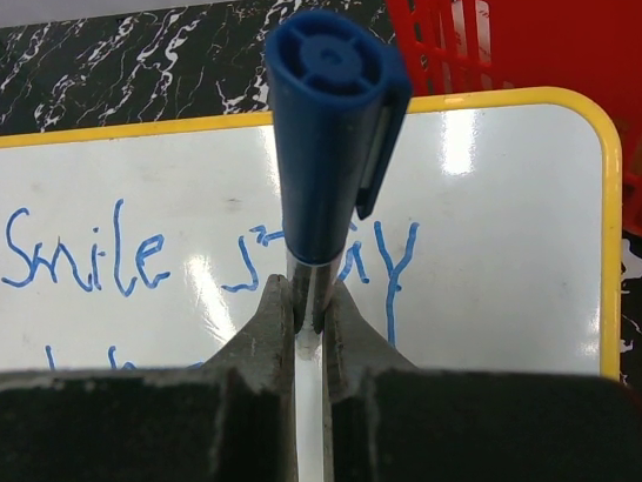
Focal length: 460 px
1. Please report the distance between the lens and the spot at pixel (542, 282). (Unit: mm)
Approximately 165 millimeters
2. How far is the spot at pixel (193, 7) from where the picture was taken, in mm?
Approximately 612 millimeters
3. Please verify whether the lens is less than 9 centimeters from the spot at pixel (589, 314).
No
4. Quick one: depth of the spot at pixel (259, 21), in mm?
Approximately 556 millimeters
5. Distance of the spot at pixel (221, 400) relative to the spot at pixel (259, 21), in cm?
Approximately 59.2 centimeters
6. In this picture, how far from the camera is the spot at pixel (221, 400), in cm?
Approximately 4.0 centimeters
